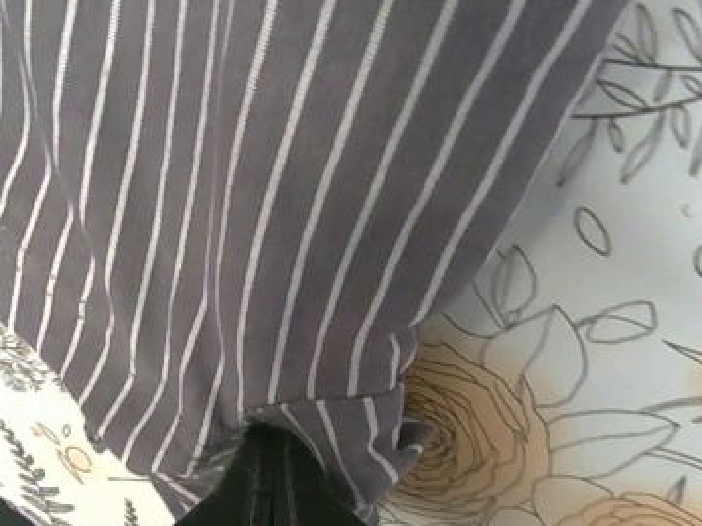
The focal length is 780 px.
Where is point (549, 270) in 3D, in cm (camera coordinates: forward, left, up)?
(11.4, -2.8, -0.1)

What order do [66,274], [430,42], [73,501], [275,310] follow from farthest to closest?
[73,501] → [66,274] → [275,310] → [430,42]

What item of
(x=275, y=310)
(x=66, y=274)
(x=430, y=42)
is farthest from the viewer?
(x=66, y=274)

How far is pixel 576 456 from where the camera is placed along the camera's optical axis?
4.94 inches

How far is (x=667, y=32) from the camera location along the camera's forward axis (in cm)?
9.7

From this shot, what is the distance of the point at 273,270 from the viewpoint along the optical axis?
116 millimetres

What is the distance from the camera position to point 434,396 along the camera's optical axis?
131 millimetres

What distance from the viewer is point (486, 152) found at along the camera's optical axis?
102 millimetres

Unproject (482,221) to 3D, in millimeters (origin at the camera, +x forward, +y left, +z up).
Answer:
(108, -18, 5)

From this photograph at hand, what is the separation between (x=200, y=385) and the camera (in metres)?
0.137

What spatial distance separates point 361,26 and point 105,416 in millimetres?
104

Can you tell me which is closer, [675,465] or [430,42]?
[430,42]

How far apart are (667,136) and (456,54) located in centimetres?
2.9

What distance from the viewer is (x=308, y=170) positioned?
4.22 inches

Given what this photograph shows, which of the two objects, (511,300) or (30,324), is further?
(30,324)

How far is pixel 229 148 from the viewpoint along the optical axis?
0.112 m

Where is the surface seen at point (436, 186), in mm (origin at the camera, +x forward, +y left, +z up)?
(104, -11, 10)

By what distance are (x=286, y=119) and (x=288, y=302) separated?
0.090 feet

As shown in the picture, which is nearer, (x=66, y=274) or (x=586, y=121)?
(x=586, y=121)

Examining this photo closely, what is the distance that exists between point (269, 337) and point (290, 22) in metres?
0.046

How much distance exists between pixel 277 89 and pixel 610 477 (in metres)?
0.080

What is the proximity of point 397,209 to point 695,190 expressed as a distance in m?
0.037

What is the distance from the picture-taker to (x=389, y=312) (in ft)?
0.376
